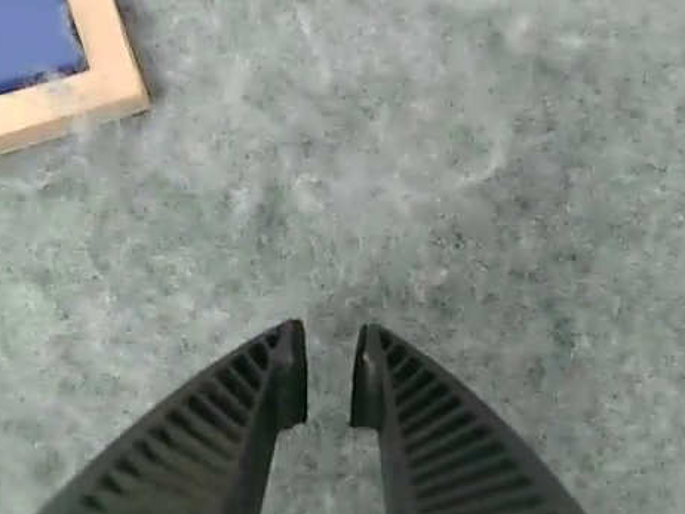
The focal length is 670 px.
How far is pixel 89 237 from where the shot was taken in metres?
0.15

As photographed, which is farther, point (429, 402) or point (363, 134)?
point (363, 134)

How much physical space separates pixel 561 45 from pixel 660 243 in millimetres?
56

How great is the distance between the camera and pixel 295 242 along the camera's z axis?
6.15 inches

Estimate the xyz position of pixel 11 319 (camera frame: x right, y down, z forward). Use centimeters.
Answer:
(-7.3, 1.4, 14.9)

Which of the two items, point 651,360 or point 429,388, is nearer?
point 429,388

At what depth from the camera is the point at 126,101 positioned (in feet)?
0.52

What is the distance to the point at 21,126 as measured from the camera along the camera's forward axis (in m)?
0.15

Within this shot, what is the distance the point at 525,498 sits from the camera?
0.285 feet

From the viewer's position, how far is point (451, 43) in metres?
0.17

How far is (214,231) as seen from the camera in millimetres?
156

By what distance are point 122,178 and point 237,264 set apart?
34 mm

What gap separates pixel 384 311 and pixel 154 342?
52 mm

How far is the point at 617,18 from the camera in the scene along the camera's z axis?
0.17 metres

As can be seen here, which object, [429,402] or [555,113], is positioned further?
[555,113]

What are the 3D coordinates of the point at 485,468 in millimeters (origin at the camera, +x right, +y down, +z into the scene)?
(19, 29, 93)

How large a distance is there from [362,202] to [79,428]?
79 mm

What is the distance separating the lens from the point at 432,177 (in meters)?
0.16

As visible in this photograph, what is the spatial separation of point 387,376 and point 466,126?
7.7 centimetres

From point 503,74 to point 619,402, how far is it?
83 millimetres

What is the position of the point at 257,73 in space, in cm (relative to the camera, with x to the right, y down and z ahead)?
(-2.1, -4.5, 16.5)
